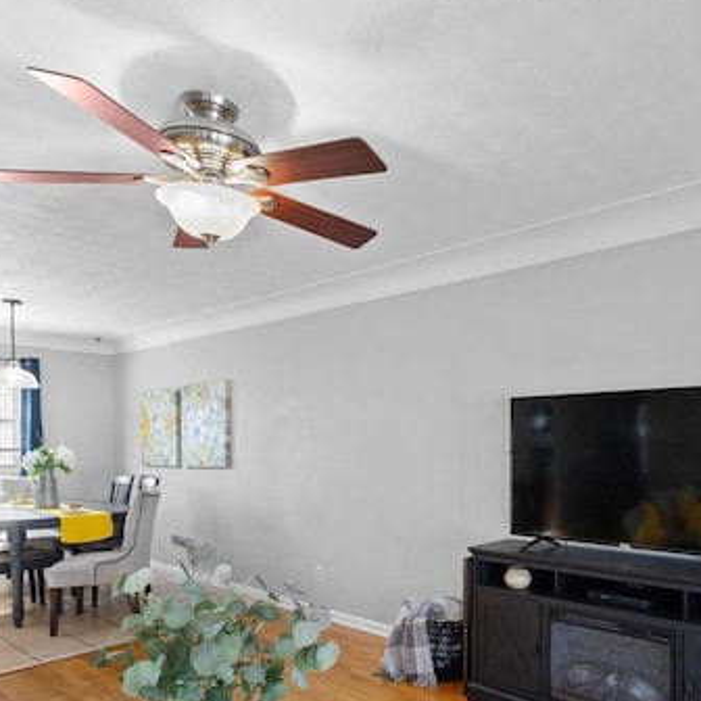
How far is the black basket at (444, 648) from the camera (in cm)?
365.4
